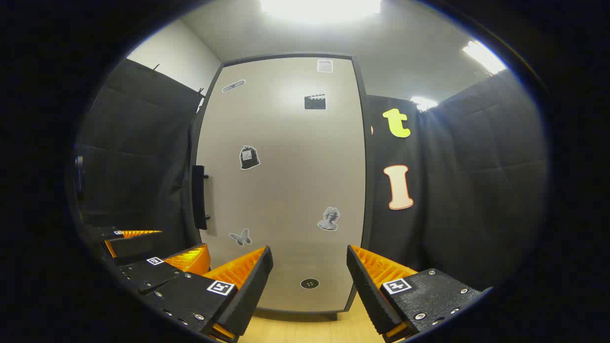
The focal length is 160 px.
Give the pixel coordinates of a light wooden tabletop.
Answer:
(308,331)

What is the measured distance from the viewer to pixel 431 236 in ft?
1.934

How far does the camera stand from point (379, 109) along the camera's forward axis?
1100 mm

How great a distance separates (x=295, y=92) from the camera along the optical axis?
0.308 metres

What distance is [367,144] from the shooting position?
0.288m

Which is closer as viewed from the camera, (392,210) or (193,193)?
(193,193)

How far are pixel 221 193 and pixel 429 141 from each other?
1.154m

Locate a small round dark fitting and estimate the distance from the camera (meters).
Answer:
(309, 283), 0.274 meters

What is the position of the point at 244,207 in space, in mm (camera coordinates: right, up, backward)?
(-122, -81, -292)

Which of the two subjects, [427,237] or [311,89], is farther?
[427,237]

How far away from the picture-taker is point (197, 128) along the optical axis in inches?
12.24

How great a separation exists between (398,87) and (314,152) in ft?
5.077

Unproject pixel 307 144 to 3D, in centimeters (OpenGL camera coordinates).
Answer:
(0.5, 5.9, -29.7)

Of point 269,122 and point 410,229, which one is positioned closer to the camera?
point 269,122

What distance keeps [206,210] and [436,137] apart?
1.218 metres

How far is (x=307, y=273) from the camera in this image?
10.89 inches

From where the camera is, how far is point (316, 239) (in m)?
0.282

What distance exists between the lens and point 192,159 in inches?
11.97

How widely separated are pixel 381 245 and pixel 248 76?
1.182 m
